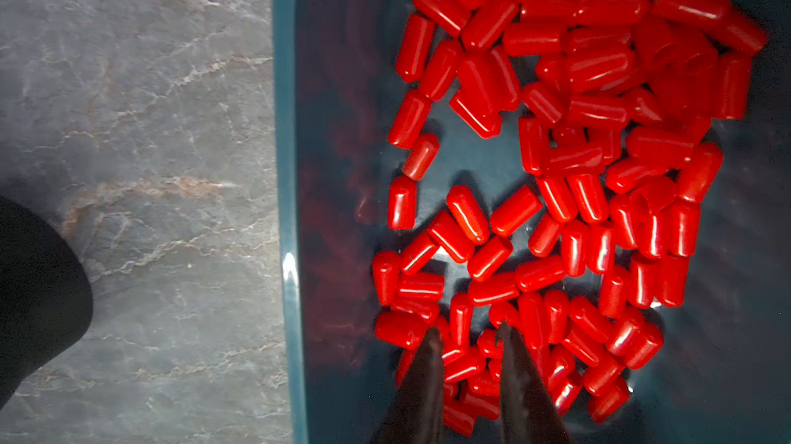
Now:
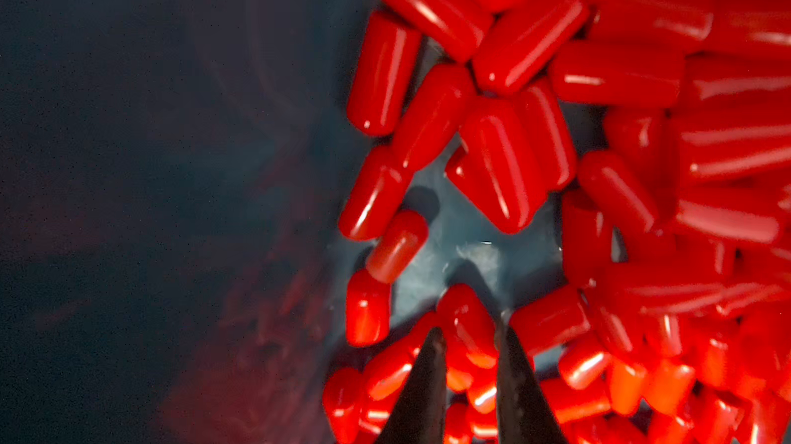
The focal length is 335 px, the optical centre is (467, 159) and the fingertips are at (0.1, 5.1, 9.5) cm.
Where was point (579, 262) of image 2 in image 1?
[530, 156]
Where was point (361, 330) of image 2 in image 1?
[398, 216]
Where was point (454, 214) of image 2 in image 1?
[453, 136]
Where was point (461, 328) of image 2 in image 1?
[460, 212]
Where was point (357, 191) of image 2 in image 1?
[398, 116]
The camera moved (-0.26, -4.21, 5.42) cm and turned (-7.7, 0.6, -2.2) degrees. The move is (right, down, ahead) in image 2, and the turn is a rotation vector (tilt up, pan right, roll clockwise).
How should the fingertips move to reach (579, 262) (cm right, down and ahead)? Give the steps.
Same point in image 1: (530, 156)
Lens distortion: small
With the camera's turn undone = (530, 156) rotated by (7.7, -0.6, 2.2) degrees = (528, 113)
Shift in y = 113 - 262 = -149 px
Pixels from centre = 113 - 159 = -46 px
Depth = (focal length * move down - pixels from centre * move ahead) / shift = (335 * (-4.21) - (-46) * 5.42) / (-149) = (-1410.35 - (-249.32)) / (-149) = -1161.03 / (-149) = 7.8 cm
Right of the camera: about 2.6 cm
Down from the camera: about 2.2 cm
Offset = (right, down, depth) - fingertips = (2.6, 2.2, 7.8) - (0.1, 5.1, 9.5) = (2.5, -2.9, -1.7) cm
Between the fingers? no
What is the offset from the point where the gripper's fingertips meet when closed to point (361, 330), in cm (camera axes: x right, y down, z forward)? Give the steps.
Same point in image 1: (398, 216)
Lens distortion: small
With the camera's turn undone = (398, 216) rotated by (7.7, -0.6, 2.2) degrees = (394, 168)
Shift in y = 168 - 330 = -162 px
Pixels from centre = 168 - 159 = 9 px
Depth = (focal length * move down - pixels from centre * move ahead) / shift = (335 * (-4.21) - 9 * 5.42) / (-162) = (-1410.35 - 48.78) / (-162) = -1459.13 / (-162) = 9.0 cm
Right of the camera: about -2.9 cm
Down from the camera: about 4.3 cm
Offset = (right, down, depth) - fingertips = (-2.9, 4.3, 9.0) - (0.1, 5.1, 9.5) = (-3.0, -0.8, -0.5) cm
Between the fingers? maybe
